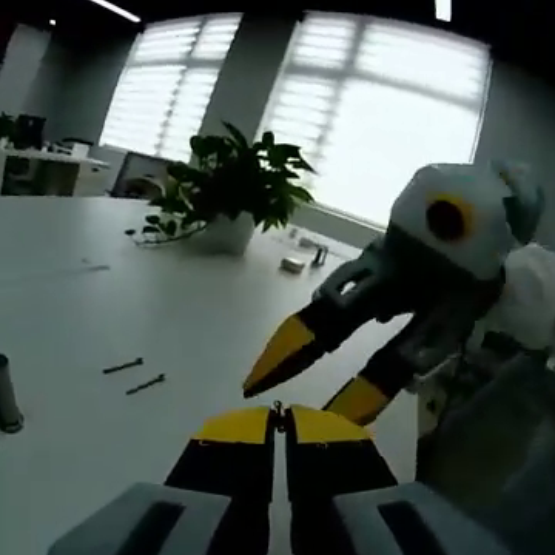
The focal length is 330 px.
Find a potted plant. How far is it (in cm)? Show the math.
Location: (241, 185)
Edge pixels: (169, 180), (312, 198)
Span in the image = √((312 − 169)² + (198 − 180)²) = 144 px
Physical span ≈ 40.0 cm
Depth = focal length × physical span ÷ span in the image = 330 × 40.0 ÷ 144 = 91.7 cm
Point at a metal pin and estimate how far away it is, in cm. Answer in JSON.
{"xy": [11, 412], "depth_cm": 17.6}
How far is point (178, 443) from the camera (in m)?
0.249
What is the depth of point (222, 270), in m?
0.770
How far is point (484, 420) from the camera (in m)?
0.265
